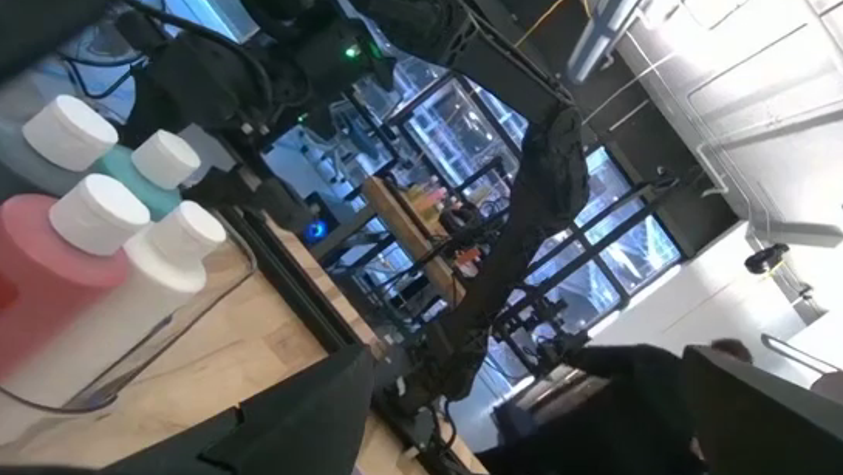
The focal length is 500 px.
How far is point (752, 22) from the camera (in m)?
3.168
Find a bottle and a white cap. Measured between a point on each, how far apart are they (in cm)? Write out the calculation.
Bottle: pixel (153, 167), depth ≈ 27.6 cm
White cap: pixel (71, 135), depth ≈ 22.0 cm
Offset in the image plane ≈ 0.3 cm
Depth offset = 27.6 − 22.0 = 5.6 cm
Total distance = √(offset in the image plane² + depth offset²) = √(0.3² + 5.6²) = 5.6 cm
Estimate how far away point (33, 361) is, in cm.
22.1
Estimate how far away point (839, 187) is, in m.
3.534
